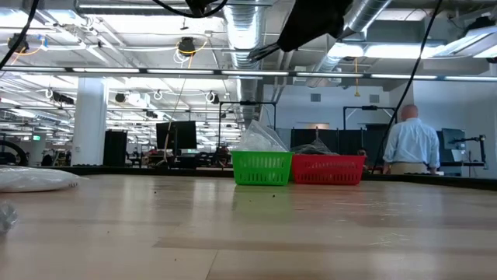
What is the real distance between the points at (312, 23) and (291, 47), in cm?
4.4
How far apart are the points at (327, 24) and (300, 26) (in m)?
0.043
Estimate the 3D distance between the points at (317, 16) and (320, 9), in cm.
0.8
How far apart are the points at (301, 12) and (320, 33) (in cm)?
4.4
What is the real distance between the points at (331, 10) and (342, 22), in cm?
8.3
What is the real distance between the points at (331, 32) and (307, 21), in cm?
11.4
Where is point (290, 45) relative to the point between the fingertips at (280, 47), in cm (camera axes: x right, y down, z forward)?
1.3, -0.3, 0.0
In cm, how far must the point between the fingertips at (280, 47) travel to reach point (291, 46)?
1.5
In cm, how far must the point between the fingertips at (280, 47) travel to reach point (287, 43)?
1.5
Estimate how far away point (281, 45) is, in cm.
33.3
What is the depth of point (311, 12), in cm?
31.0
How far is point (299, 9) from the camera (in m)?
0.315
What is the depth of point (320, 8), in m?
0.300
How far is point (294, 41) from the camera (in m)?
0.330
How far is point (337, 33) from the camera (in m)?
0.375
